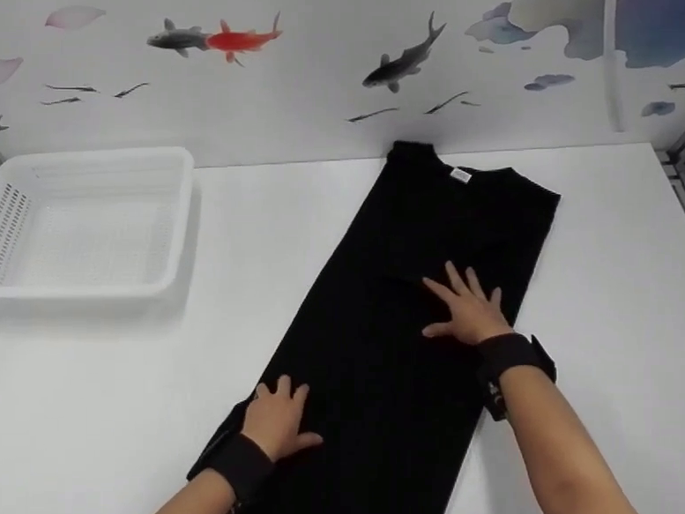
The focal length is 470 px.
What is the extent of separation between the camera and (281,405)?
569 millimetres

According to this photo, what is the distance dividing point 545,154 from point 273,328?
1.816 feet

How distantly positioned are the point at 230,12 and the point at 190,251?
14.68 inches

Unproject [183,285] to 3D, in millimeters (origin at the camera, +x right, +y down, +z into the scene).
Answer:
(-258, 46, 732)

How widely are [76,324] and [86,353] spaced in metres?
0.059

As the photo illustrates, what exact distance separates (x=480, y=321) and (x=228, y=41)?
50.0 centimetres

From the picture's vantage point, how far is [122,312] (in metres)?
0.711

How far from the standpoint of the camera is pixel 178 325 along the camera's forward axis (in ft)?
2.287

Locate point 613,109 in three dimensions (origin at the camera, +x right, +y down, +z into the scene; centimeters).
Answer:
(41.5, -23.0, 80.7)

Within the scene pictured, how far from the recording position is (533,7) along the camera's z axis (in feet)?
2.098

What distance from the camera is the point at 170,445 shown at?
608 millimetres

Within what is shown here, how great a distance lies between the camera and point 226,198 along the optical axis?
815mm

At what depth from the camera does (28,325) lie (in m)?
0.694

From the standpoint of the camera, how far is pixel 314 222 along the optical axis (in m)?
0.783

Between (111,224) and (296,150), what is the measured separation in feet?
1.133

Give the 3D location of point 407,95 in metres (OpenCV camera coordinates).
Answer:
(0.098, -0.253, 0.752)

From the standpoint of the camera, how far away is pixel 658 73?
755 mm
